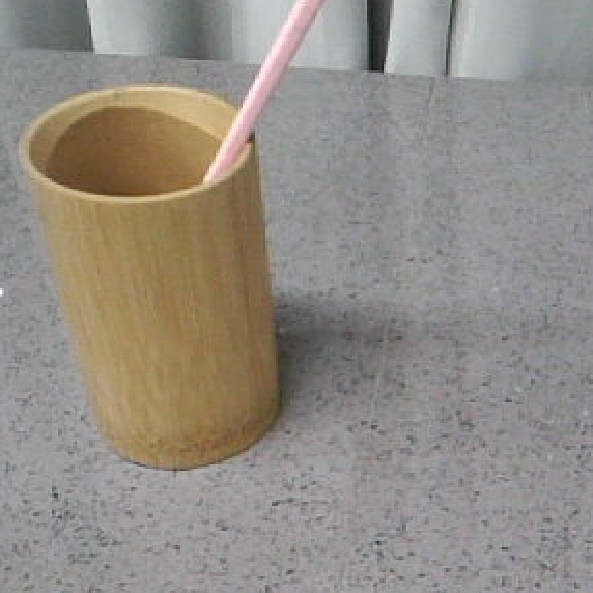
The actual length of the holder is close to one hundred forty-eight millimetres.
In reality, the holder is seventy-seven millimetres wide.
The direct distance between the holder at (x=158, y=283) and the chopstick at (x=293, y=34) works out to ninety-four millimetres.
